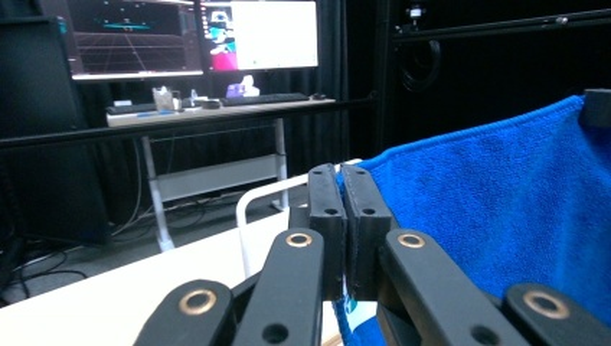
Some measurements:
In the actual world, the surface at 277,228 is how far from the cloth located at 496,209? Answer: approximately 437 millimetres
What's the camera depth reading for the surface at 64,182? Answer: approximately 1410 millimetres
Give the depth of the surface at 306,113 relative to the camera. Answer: approximately 1383 millimetres
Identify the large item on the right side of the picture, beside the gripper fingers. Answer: It is a bright blue towel.
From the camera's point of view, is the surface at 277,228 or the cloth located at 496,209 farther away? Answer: the surface at 277,228
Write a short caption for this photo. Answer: Robot gripper beside a hanging blue towel
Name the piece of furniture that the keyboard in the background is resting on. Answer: A desk
